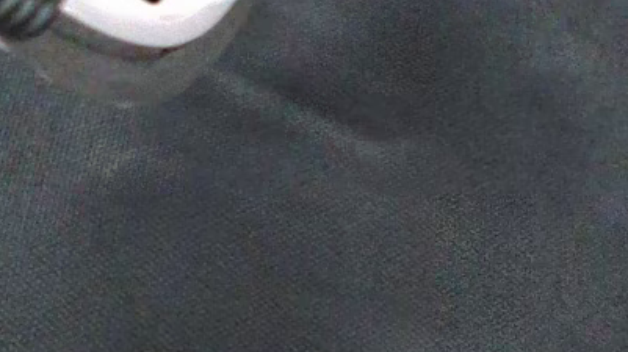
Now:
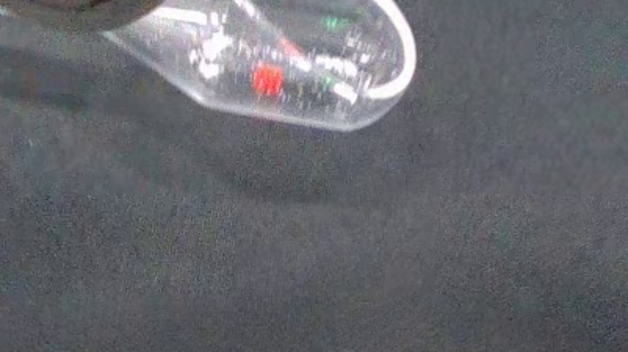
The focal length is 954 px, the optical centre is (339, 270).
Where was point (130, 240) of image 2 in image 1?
[48, 111]
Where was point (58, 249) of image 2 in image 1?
out of view
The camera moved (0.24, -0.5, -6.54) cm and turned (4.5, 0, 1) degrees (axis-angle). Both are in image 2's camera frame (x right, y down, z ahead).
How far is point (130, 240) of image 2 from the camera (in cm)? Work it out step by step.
Same point in image 1: (48, 111)
Lens distortion: small
Without the rotation = (48, 111) rotated by (-4.5, 0, -1) degrees = (49, 192)
Shift in x = 49 − 130 = -81 px
Pixels from centre = 49 − 339 = -290 px
Depth = (focal length × move right − pixels from centre × move ahead) ÷ shift = (954 × 0.24 − (-290) × (-6.54)) ÷ (-81) = (228.96 − 1896.6) ÷ (-81) = -1667.64 ÷ (-81) = 20.6 cm
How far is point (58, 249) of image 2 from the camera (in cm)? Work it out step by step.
Same point in image 1: out of view, so can't triangulate
Depth by eye ≈ 20.4 cm
